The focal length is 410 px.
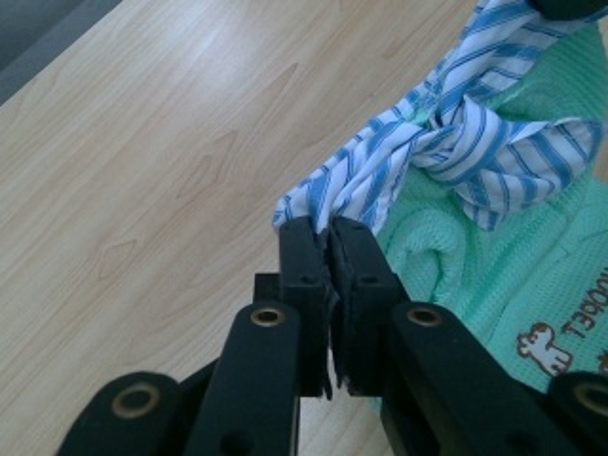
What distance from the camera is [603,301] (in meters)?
0.206

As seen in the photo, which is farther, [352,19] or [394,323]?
[352,19]

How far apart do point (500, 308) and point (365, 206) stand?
0.143 metres

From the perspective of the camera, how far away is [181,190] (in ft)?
0.850

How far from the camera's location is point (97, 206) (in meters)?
0.260

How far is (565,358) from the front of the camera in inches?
7.79

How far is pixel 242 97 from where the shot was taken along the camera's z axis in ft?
0.946

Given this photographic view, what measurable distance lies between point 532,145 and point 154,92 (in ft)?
0.877

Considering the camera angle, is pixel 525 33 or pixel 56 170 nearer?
pixel 525 33

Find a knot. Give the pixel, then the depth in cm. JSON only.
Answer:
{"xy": [453, 143], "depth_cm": 10.0}

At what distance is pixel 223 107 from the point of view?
11.26 inches

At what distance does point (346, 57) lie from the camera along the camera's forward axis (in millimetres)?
296

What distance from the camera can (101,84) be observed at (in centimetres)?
30.7

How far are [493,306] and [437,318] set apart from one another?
15.3 cm

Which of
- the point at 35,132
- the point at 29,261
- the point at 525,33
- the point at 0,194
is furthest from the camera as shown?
the point at 35,132

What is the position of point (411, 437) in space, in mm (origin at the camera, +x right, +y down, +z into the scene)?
(16, 32, 63)

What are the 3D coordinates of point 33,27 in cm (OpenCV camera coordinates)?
(-80.7, -59.9, 116.2)

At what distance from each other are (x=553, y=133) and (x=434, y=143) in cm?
3.3
